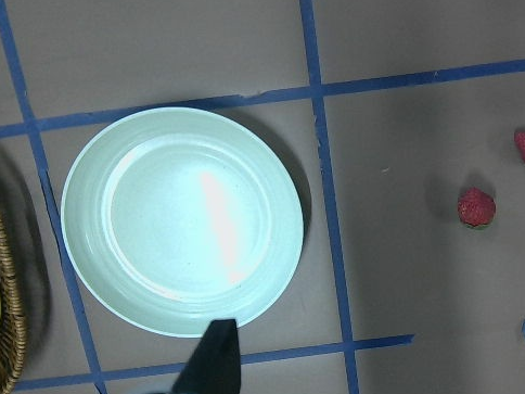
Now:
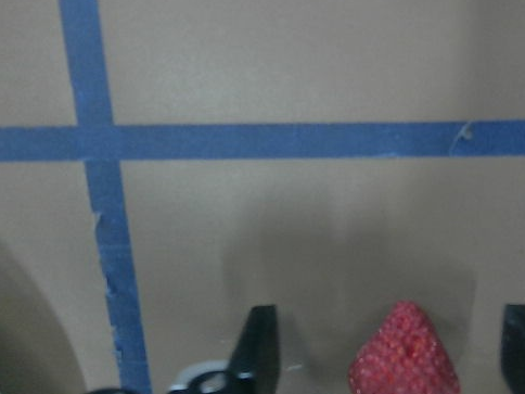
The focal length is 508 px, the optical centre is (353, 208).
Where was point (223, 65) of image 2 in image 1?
[357, 60]
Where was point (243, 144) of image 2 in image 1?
[364, 86]
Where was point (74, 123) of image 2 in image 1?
[309, 84]
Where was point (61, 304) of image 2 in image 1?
[302, 151]
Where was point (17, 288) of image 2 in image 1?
[287, 147]
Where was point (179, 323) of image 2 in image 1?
[344, 155]
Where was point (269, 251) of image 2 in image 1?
[374, 123]
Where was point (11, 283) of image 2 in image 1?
[285, 145]
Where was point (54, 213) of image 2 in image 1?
[301, 117]
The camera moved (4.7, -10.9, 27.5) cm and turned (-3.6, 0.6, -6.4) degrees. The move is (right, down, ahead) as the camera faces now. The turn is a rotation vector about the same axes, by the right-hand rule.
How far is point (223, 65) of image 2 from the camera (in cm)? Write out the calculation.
In image 1: (357, 60)
Lens distortion: small
Without the rotation = (357, 60) rotated by (3.6, -0.6, 6.4) degrees = (370, 26)
Disparity in x = 370 - 223 = 147 px
Pixels from centre = 370 - 353 = 17 px
Depth = (focal length * move right - pixels from centre * move ahead) / disparity = (508 * 4.7 - 17 * 27.5) / 147 = (2387.6 - 467.5) / 147 = 1920.1 / 147 = 13.1 cm
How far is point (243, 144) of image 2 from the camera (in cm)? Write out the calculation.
In image 1: (364, 86)
Lens distortion: small
Without the rotation = (364, 86) rotated by (3.6, -0.6, 6.4) degrees = (374, 54)
Disparity in x = 374 - 243 = 131 px
Pixels from centre = 374 - 353 = 21 px
Depth = (focal length * move right - pixels from centre * move ahead) / disparity = (508 * 4.7 - 21 * 27.5) / 131 = (2387.6 - 577.5) / 131 = 1810.1 / 131 = 13.8 cm
